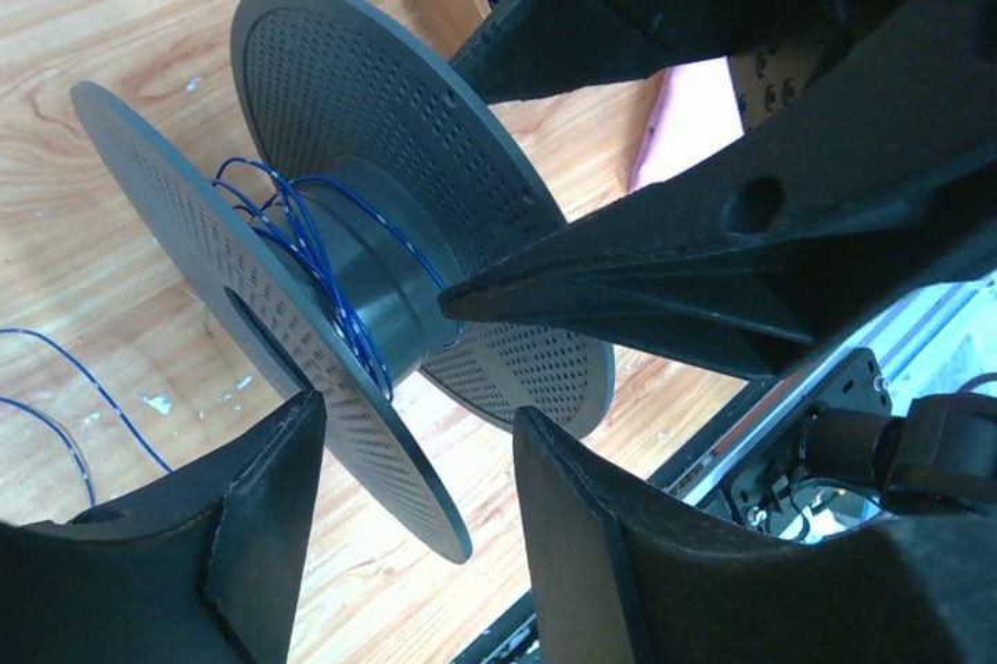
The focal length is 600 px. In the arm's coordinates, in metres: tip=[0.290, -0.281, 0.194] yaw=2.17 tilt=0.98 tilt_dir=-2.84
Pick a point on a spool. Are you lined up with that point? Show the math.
Spool: at (363, 111)
Spot straight below the gripper: (284, 384)
Error right in the image ≈ -0.007 m, after correcting for the viewing angle (in raw pixels, the point is right of the landing spot)
Error up in the image ≈ 0.085 m
Image right, in the arm's axes = (cos(yaw), sin(yaw)) = (cos(2.17), sin(2.17)) = (-0.564, 0.826)
Image up, in the arm's axes = (-sin(yaw), cos(yaw)) = (-0.826, -0.564)
Move = error right × image right + error up × image up = -0.007 × (-0.564, 0.826) + 0.085 × (-0.826, -0.564) = (-0.066, -0.054) m
Goal = tip + move = (0.290, -0.281) + (-0.066, -0.054) = (0.224, -0.335) m
Length of the move = √((-0.066)² + (-0.054)²) = 0.085 m
Lined up (within 0.02 m)? 0.085 ≥ 0.02, so no
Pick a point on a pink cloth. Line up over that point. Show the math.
Pink cloth: at (693, 125)
Spot straight below the gripper: (284, 384)
Error right in the image ≈ 0.257 m
Error up in the image ≈ 0.173 m
Image right, in the arm's axes = (cos(yaw), sin(yaw)) = (cos(2.17), sin(2.17)) = (-0.564, 0.826)
Image up, in the arm's axes = (-sin(yaw), cos(yaw)) = (-0.826, -0.564)
Move = error right × image right + error up × image up = 0.257 × (-0.564, 0.826) + 0.173 × (-0.826, -0.564) = (-0.288, 0.115) m
Goal = tip + move = (0.290, -0.281) + (-0.288, 0.115) = (0.002, -0.166) m
Length of the move = √((-0.288)² + 0.115²) = 0.310 m
Lined up before moving (within 0.02 m)? 0.310 ≥ 0.02, so no
